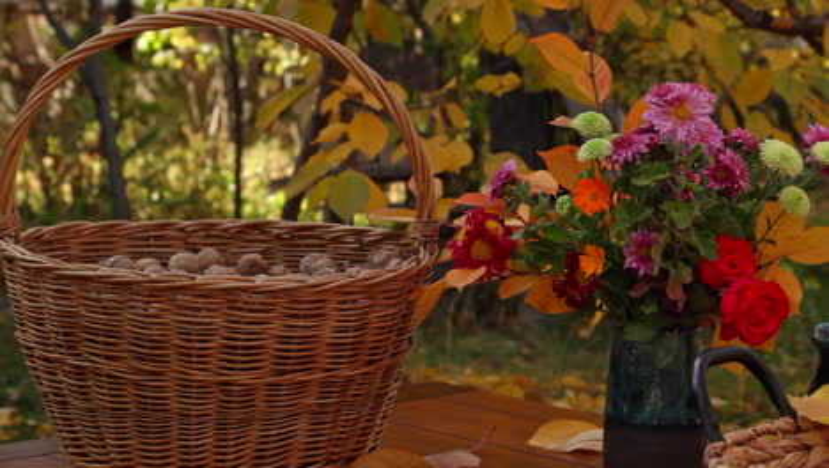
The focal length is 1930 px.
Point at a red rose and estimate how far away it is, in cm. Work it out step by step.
Location: (753, 311)
Edges: (720, 334), (785, 293)
Size in the image = √((785 - 720)² + (334 - 293)²) = 77 px
Actual size ≈ 6.4 cm
Depth = focal length × actual size / size in the image = 1930 × 6.4 / 77 = 160.4 cm
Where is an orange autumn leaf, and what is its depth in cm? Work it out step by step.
Location: (560, 54)
Edges: (539, 36), (590, 94)
Size in the image = √((590 - 539)² + (94 - 36)²) = 77 px
Actual size ≈ 7.3 cm
Depth = focal length × actual size / size in the image = 1930 × 7.3 / 77 = 183.0 cm
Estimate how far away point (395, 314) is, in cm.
184.4
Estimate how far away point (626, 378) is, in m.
1.72
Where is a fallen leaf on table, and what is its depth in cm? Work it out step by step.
Location: (569, 436)
Edges: (534, 436), (603, 435)
Size in the image = √((603 - 534)² + (436 - 435)²) = 69 px
Actual size ≈ 7.4 cm
Depth = focal length × actual size / size in the image = 1930 × 7.4 / 69 = 207.0 cm
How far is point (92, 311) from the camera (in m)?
1.76
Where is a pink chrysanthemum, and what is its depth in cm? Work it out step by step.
Location: (682, 112)
Edges: (649, 93), (720, 132)
Size in the image = √((720 - 649)² + (132 - 93)²) = 81 px
Actual size ≈ 6.9 cm
Depth = focal length × actual size / size in the image = 1930 × 6.9 / 81 = 164.4 cm
